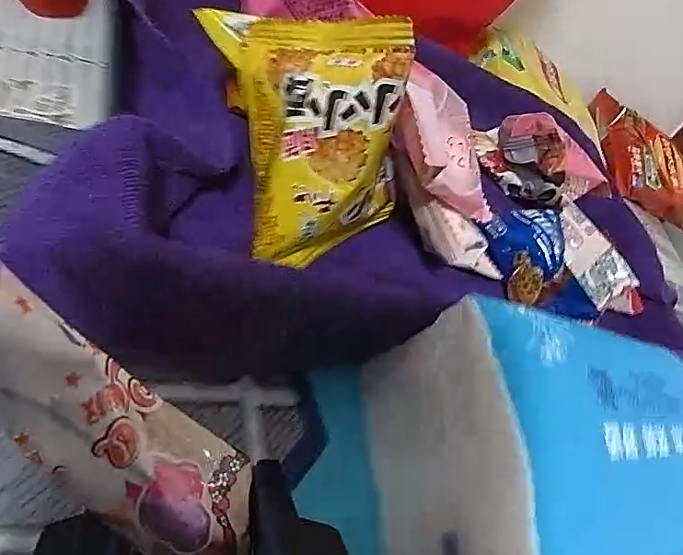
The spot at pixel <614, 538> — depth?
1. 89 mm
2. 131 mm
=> 2. 131 mm
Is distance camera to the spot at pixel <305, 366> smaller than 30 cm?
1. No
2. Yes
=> 2. Yes
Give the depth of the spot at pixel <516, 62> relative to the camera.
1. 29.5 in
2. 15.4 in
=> 2. 15.4 in
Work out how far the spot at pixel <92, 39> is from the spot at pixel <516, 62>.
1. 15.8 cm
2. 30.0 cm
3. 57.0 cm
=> 2. 30.0 cm
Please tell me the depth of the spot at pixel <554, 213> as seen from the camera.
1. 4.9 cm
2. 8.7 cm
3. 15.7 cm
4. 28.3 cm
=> 4. 28.3 cm
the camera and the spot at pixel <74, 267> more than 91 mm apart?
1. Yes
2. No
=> 1. Yes
